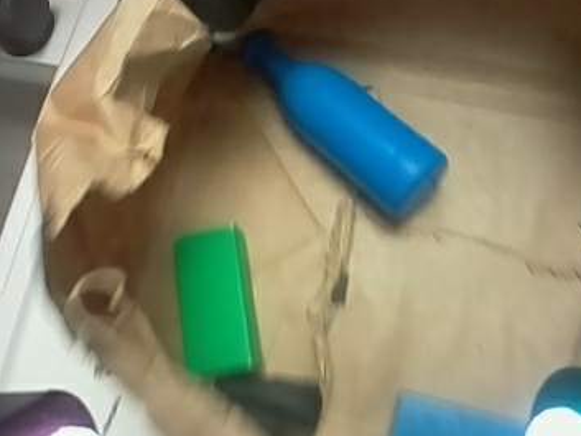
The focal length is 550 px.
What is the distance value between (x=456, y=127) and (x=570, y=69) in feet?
0.195

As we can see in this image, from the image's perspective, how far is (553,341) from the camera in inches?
8.85

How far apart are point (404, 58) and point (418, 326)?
0.423 ft

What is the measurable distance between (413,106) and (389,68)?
0.023 meters

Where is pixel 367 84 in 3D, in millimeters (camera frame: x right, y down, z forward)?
(38, -65, 266)

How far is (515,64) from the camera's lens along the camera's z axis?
25.5 centimetres

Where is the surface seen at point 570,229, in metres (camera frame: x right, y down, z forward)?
(0.123, 0.005, 0.235)

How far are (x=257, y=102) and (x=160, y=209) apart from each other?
2.80 inches

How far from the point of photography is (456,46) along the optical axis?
0.261 metres

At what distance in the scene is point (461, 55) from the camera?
26.1 cm

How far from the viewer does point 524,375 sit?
0.223m

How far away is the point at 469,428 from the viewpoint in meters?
0.208

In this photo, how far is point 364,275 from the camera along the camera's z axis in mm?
243

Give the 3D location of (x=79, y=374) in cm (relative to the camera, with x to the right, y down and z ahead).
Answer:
(-10.1, 7.5, 25.6)

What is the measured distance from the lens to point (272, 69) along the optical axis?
0.859ft

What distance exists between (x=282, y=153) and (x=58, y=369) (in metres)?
0.151

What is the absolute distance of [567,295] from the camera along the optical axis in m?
0.229

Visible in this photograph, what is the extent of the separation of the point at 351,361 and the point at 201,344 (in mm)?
65
